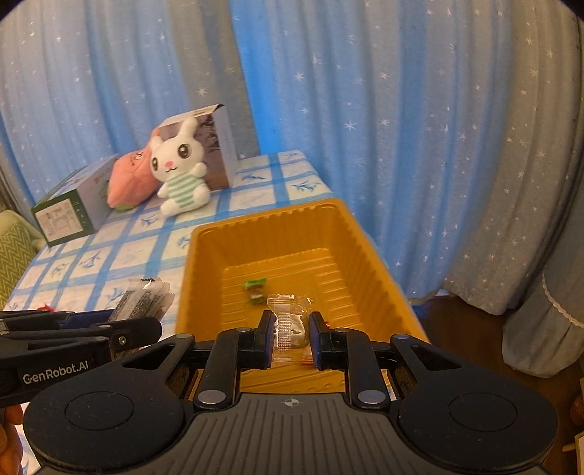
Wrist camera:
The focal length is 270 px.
In this image, the depth of the point at (77,231) is roughly 20.8 in.
Going straight from the green-and-white box at pixel (65,216) to the green-wrapped candy at pixel (255,288) covers 21.8 in.
The starred blue curtain at pixel (402,146) lies at a distance from the point at (506,211) of about 20.2 in.
The real-world distance between the point at (77,231) and the orange ribbed plastic tray at pixel (204,262) is approximately 18.4 in.
Looking at the green-wrapped candy at pixel (255,288) and the starred blue curtain at pixel (402,146), what sits nearer the lens is the green-wrapped candy.
Taking the orange ribbed plastic tray at pixel (204,262) as the reference, the green-and-white box at pixel (65,216) is farther away by 6.3 in.
Comparing the point at (62,173) and the point at (345,52), the more distant object is the point at (62,173).
